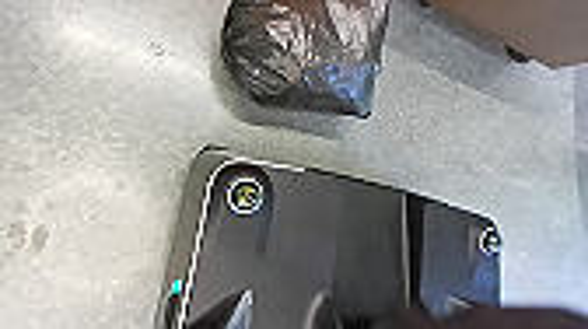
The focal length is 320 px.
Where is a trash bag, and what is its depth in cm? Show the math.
Location: (306, 64)
Endpoints: (225, 57), (379, 57)
Apparent size = 379 - 225 = 154 px
Actual size ≈ 32.2 cm
Distance from the camera = focal length · actual size / apparent size = 320 · 32.2 / 154 = 66.9 cm
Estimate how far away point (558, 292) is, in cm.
131.8
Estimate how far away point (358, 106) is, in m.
0.721
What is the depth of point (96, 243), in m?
0.678
